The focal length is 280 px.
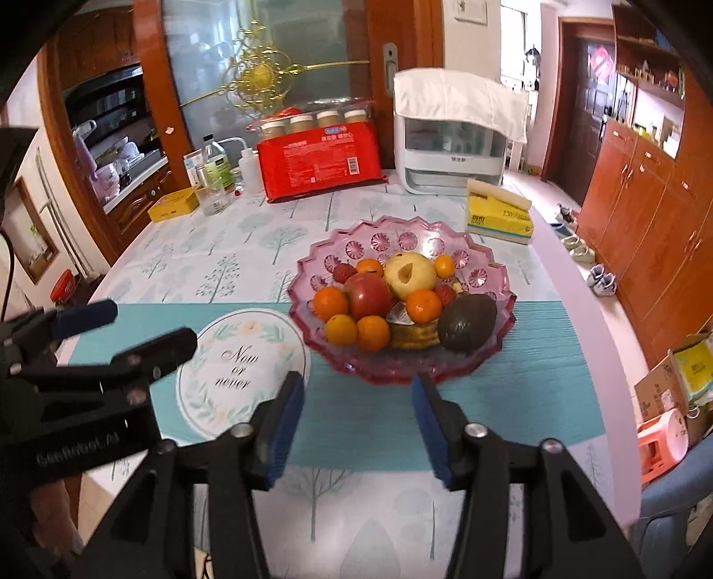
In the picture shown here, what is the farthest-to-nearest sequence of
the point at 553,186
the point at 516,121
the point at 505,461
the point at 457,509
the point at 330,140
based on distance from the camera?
the point at 553,186 > the point at 330,140 > the point at 516,121 > the point at 457,509 > the point at 505,461

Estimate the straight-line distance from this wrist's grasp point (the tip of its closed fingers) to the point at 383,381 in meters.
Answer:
0.113

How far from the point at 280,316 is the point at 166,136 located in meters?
0.818

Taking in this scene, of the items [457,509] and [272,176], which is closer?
[457,509]

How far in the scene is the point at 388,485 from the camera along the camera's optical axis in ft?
0.758

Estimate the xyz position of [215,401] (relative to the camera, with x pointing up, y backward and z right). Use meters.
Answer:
(-0.121, -0.301, -0.183)

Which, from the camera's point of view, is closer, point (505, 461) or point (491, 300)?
point (505, 461)

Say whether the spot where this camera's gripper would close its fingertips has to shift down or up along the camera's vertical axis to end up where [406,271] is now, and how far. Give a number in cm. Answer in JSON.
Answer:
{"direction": "up", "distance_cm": 8.3}

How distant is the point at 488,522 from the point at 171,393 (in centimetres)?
40.0

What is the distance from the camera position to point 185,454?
68mm

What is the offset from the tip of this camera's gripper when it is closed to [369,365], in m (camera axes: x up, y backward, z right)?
(-0.022, -0.139, 0.011)

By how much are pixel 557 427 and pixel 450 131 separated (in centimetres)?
56.7

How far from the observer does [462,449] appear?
74mm

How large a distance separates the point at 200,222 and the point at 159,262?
15.9cm

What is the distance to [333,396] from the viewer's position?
302 mm

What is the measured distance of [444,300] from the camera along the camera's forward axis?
0.328 metres

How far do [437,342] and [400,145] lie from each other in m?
0.441

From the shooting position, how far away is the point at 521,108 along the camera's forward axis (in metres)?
0.377

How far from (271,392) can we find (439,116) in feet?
1.787

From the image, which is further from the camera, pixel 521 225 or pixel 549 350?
pixel 521 225

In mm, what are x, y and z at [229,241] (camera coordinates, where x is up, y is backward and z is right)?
(139, -527, -274)

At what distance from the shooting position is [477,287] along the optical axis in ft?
1.121

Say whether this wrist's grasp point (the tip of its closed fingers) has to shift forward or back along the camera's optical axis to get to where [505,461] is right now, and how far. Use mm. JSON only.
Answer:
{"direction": "back", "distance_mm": 67}

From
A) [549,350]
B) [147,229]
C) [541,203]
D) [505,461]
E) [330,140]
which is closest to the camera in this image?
[505,461]

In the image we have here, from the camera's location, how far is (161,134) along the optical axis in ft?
1.972

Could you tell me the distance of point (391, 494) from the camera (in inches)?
8.81

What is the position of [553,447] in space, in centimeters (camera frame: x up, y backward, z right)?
(-4.6, -6.3, 6.4)
